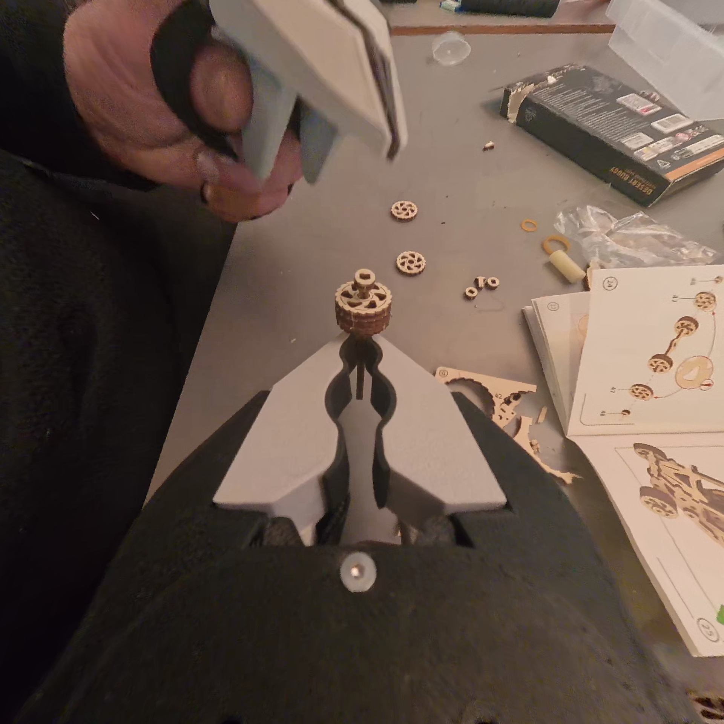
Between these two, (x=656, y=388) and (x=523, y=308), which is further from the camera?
(x=523, y=308)

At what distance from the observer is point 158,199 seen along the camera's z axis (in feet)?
0.81

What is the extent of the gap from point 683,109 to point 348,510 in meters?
0.50

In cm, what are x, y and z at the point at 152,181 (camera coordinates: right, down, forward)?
(-13.3, -11.5, 19.3)

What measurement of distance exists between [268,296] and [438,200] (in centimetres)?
16.7

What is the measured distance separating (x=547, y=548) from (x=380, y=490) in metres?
0.04

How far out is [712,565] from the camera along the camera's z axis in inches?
4.78

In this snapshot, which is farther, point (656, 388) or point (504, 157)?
point (504, 157)

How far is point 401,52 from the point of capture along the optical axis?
394mm

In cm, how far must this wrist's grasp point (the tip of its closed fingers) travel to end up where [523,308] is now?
12.5

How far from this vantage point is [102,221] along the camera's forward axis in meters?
0.20

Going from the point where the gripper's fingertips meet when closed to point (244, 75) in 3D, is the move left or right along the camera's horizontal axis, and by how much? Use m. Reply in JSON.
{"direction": "left", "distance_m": 0.040}

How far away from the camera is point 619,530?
14.8cm

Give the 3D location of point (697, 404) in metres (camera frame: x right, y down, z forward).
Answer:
(0.177, 0.022, 0.160)

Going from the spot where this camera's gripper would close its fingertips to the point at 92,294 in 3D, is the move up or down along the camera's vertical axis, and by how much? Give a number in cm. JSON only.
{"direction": "up", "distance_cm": 2.1}

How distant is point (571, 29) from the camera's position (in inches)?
16.26

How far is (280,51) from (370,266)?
15.1 cm

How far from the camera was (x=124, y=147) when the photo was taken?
0.16m

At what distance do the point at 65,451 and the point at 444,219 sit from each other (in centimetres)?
28.0

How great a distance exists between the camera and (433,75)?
1.193ft

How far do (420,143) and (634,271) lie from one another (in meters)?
0.24

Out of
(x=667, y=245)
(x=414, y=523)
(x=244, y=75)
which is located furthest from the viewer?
(x=667, y=245)

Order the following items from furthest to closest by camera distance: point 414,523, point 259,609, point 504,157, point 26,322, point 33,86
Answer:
point 504,157 → point 33,86 → point 26,322 → point 414,523 → point 259,609

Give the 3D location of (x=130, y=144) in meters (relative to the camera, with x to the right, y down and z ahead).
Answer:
(-0.121, -0.113, 0.158)

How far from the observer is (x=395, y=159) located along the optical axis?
0.29 meters

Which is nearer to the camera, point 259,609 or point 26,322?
point 259,609

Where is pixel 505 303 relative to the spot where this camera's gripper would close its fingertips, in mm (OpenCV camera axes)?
(99, -26, 59)
